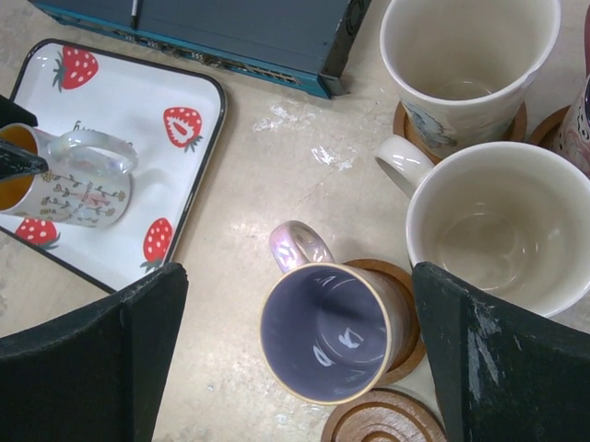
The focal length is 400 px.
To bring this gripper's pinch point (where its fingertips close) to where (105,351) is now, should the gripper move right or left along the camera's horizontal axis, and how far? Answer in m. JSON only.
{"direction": "left", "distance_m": 0.044}

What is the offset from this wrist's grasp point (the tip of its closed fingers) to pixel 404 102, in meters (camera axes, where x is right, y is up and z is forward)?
(0.068, 0.093, 0.104)

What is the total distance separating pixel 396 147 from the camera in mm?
239

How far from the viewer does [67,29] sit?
0.567m

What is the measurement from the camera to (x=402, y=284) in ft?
1.128

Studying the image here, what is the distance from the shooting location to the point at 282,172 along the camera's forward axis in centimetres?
41.1

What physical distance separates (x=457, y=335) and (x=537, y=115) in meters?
0.300

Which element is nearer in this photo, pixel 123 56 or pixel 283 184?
pixel 283 184

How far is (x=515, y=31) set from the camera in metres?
0.245

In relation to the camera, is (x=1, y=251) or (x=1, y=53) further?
(x=1, y=53)

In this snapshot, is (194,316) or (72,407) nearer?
(72,407)

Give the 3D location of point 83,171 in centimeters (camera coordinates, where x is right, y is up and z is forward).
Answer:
(-21.4, 5.0, 40.8)

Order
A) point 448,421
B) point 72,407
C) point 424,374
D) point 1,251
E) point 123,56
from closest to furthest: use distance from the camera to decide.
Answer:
point 72,407 → point 448,421 → point 424,374 → point 123,56 → point 1,251

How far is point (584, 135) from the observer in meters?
0.217

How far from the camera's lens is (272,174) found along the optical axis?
16.34 inches

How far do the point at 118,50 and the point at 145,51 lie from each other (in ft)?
0.149

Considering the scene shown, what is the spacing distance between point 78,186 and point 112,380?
0.372 metres

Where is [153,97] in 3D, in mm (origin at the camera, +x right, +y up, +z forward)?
(-170, 149, 486)

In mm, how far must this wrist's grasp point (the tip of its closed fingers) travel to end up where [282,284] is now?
115

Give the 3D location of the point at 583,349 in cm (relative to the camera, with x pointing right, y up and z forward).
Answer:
(5.0, -2.2, 6.7)

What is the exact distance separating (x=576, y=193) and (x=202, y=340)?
35.2 cm

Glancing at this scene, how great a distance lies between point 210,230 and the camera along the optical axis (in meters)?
0.432

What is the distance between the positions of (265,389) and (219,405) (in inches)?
2.14

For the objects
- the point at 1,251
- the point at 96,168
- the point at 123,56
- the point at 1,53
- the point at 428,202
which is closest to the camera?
the point at 428,202

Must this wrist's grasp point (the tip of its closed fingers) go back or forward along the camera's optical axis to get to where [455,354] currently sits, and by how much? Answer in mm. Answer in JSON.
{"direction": "back", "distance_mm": 42}

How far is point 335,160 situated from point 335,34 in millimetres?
114

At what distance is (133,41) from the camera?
1.673ft
